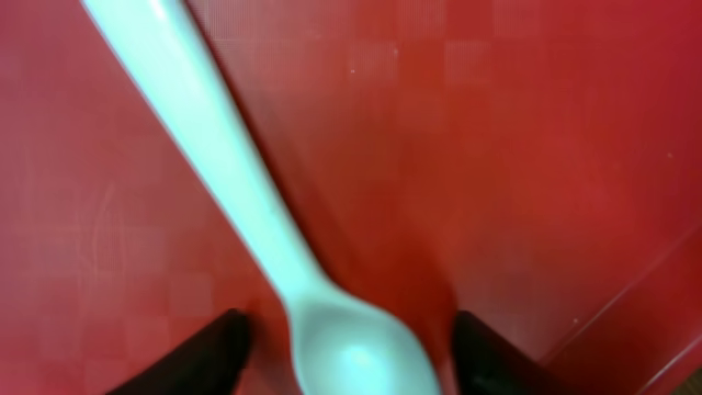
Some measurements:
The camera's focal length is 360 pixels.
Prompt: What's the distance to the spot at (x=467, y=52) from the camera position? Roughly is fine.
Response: 4 in.

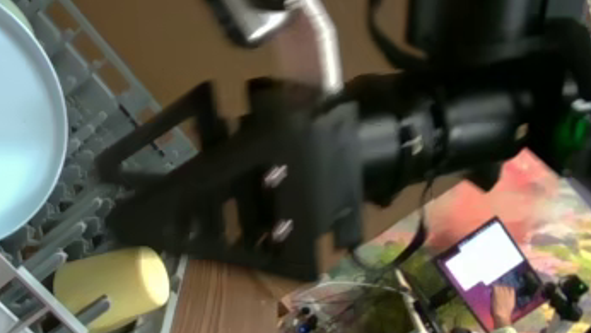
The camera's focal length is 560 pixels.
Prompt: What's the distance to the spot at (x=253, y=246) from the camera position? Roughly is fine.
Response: 8 in.

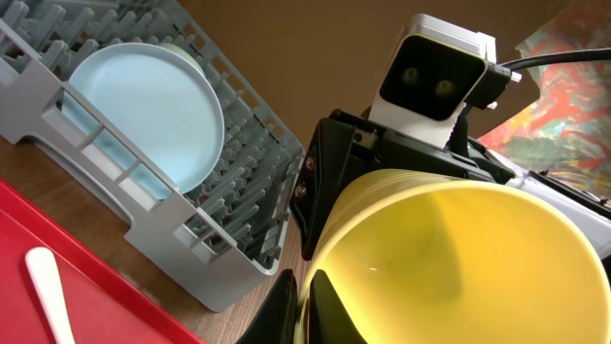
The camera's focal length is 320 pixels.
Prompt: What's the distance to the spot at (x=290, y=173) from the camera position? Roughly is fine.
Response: 28 in.

